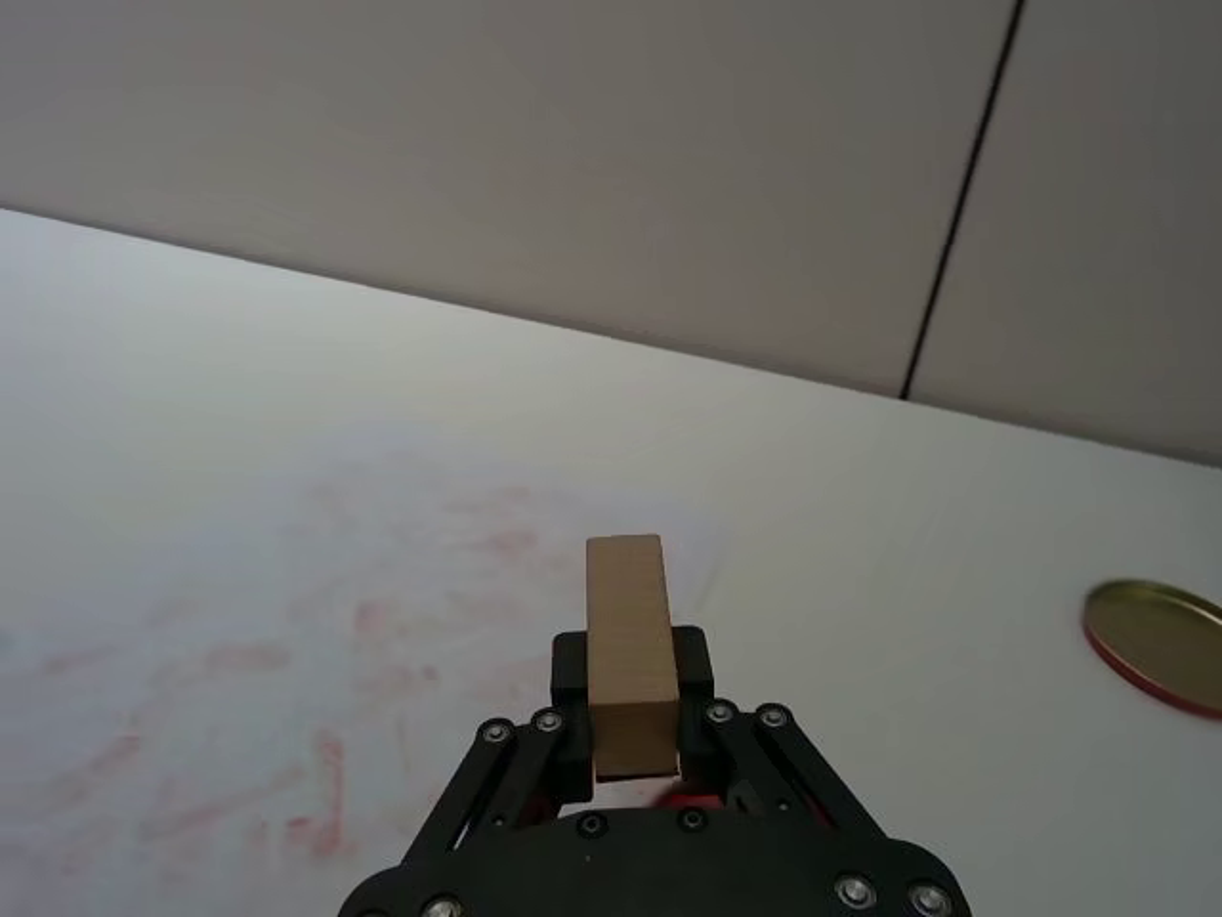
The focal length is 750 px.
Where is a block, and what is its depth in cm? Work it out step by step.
Location: (631, 640)
Opposite edges: (624, 535), (638, 777)
Size in pixels = √((638 − 624)² + (777 − 535)²) = 242 px
Physical size ≈ 5.4 cm
Distance = focal length × physical size ÷ size in pixels = 750 × 5.4 ÷ 242 = 16.7 cm
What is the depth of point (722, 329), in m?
0.46
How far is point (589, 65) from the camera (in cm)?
40.7
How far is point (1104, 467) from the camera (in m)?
0.39
